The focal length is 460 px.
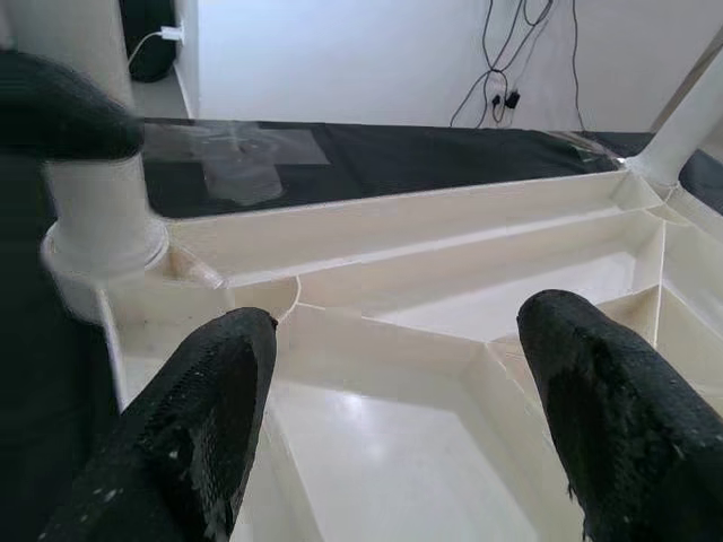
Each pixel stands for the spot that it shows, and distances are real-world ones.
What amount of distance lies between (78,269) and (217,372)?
0.18 meters

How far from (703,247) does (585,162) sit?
19.0 centimetres

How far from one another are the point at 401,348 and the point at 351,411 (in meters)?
0.04

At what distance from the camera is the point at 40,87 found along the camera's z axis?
5.28 inches

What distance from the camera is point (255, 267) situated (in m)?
0.26

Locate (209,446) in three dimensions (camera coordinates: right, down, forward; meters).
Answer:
(-0.023, 0.026, 0.067)

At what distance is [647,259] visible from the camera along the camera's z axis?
0.38 meters

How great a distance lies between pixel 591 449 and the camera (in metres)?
0.07

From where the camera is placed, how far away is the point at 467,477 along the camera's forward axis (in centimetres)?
20.2

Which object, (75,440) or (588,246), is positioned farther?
(588,246)

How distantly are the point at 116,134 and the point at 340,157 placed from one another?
0.28 metres

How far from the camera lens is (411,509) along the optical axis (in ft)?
0.61

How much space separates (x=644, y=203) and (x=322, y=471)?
1.320ft

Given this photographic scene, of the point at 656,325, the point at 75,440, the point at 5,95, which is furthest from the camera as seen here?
the point at 656,325

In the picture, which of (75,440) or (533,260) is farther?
(533,260)

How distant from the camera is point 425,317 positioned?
0.872ft

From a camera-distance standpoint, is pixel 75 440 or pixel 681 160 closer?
pixel 75 440

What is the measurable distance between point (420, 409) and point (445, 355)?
31 mm

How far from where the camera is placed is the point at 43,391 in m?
0.20

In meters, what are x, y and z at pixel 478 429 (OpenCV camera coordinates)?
(0.056, 0.079, 0.221)

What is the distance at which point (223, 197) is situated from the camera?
0.33 m

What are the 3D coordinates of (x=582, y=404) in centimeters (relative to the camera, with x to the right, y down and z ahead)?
(3.6, 2.3, 7.5)

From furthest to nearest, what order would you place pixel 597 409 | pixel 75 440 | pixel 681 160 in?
pixel 681 160, pixel 75 440, pixel 597 409
